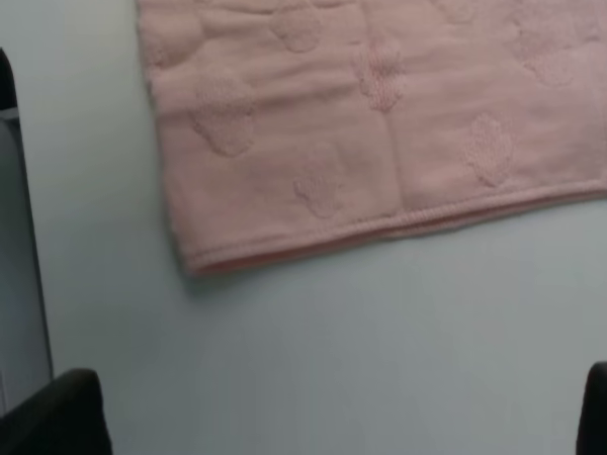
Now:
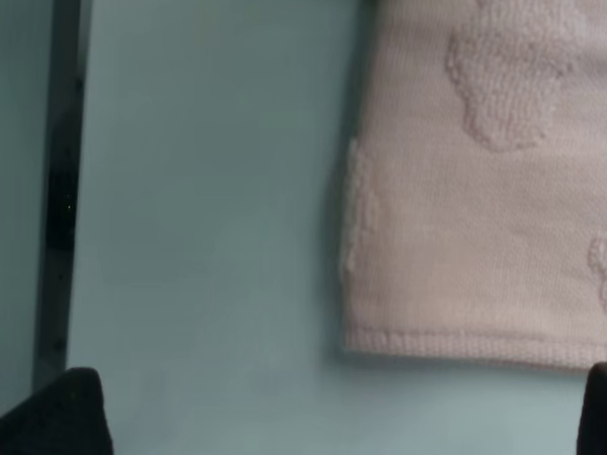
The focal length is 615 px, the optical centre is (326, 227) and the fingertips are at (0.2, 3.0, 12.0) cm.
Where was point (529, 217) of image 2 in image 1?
[259, 182]
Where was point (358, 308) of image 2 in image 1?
[184, 249]
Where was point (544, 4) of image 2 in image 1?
[228, 86]
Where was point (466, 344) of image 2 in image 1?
[244, 249]
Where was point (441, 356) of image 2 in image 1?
[232, 258]
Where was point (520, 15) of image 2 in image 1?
[217, 94]
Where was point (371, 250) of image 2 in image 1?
[181, 219]
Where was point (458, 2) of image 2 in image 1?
[187, 97]
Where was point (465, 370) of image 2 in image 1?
[261, 276]
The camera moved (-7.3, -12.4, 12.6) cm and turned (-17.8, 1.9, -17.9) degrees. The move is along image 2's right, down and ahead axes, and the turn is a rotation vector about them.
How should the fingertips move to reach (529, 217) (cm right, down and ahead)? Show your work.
Same point in image 1: (259, 182)
Lens distortion: small
Corrected for the turn = (259, 182) rotated by (17.8, -1.9, 17.9) degrees = (282, -43)
Parallax in y = -43 − 217 = -260 px
Pixels from centre = -43 − 227 = -270 px
Depth = (focal length × move down − pixels from centre × move ahead) / parallax = (615 × (-12.4) − (-270) × 12.6) / (-260) = (-7626 − (-3402)) / (-260) = -4224 / (-260) = 16.2 cm
Right of the camera = (x − centre x) × depth / focal length = (529 − 326) × 16.2 / 615 = 5.3 cm
Down from the camera = (y − centre y) × depth / focal length = (217 − 227) × 16.2 / 615 = -0.3 cm
Offset = (right, down, depth) − fingertips = (5.3, -0.3, 16.2) − (0.2, 3.0, 12.0) = (5.1, -3.3, 4.2) cm
Would closing now pinch that exact spot? no
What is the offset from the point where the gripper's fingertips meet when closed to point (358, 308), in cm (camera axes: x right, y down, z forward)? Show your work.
Same point in image 1: (184, 249)
Lens distortion: small
Corrected for the turn = (184, 249) rotated by (17.8, -1.9, 17.9) degrees = (186, 4)
Parallax in y = 4 − 308 = -304 px
Pixels from centre = 4 − 227 = -223 px
Depth = (focal length × move down − pixels from centre × move ahead) / parallax = (615 × (-12.4) − (-223) × 12.6) / (-304) = (-7626 − (-2809.8)) / (-304) = -4816.2 / (-304) = 15.8 cm
Right of the camera = (x − centre x) × depth / focal length = (358 − 326) × 15.8 / 615 = 0.8 cm
Down from the camera = (y − centre y) × depth / focal length = (308 − 227) × 15.8 / 615 = 2.1 cm
Offset = (right, down, depth) − fingertips = (0.8, 2.1, 15.8) − (0.2, 3.0, 12.0) = (0.6, -0.9, 3.8) cm
Would closing now pinch that exact spot? no
